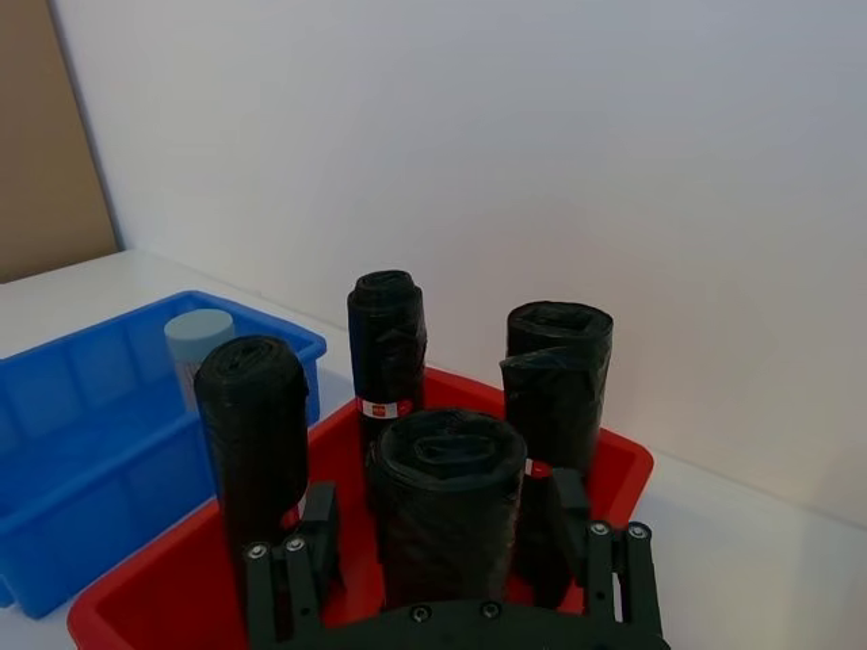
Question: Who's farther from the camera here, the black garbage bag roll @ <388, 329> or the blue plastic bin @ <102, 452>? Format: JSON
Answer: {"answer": "blue plastic bin"}

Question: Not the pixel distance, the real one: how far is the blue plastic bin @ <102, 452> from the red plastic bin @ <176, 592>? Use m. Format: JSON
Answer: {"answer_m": 0.203}

